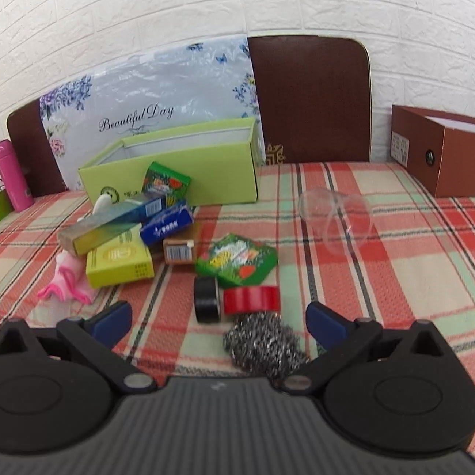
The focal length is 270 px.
Input: Pushing the green packet at column 238, row 261 in a straight line until it touches the pink bottle at column 4, row 155: which way does the green packet at column 238, row 261 travel in the camera's view, right or left?
Output: Left.
Input: With focus locked on the black tape roll at column 205, row 292, does the pink bottle at column 4, row 155 sit behind the focus or in front of the focus?
Output: Behind the focus.
Input: If the frame were rotated by one half-turn, where would the black tape roll at column 205, row 292 sit relative to the pink bottle at column 4, row 155, left or right?
Output: Left.
Input: Raising the minimum range of a depth filter until one of the pink bottle at column 4, row 155 or the black tape roll at column 205, row 292 is dropped, which goes first?
Output: The black tape roll.
